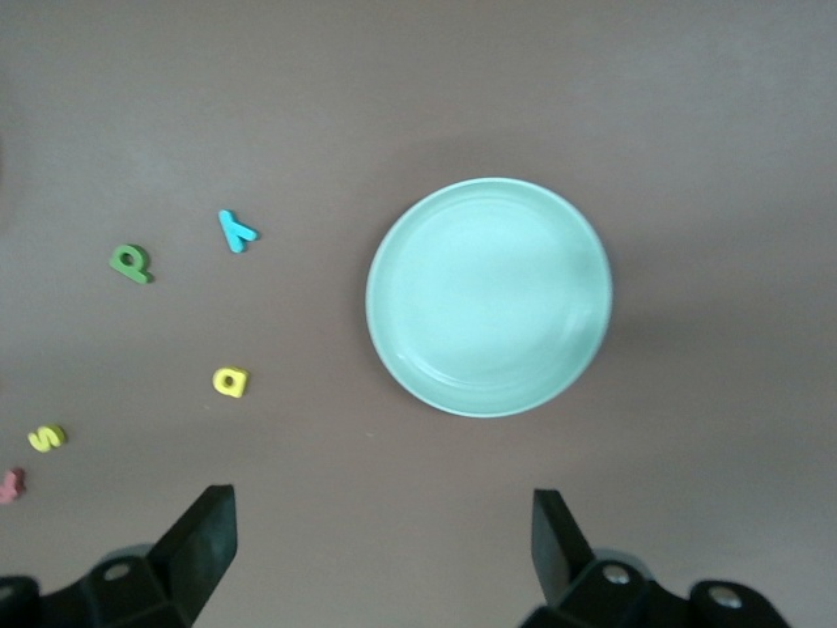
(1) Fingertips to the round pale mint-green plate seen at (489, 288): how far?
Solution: The gap is 28.8 centimeters.
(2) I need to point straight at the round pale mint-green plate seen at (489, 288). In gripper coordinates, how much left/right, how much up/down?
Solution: It's 7.1 centimeters right and 5.2 centimeters up in the gripper's frame.
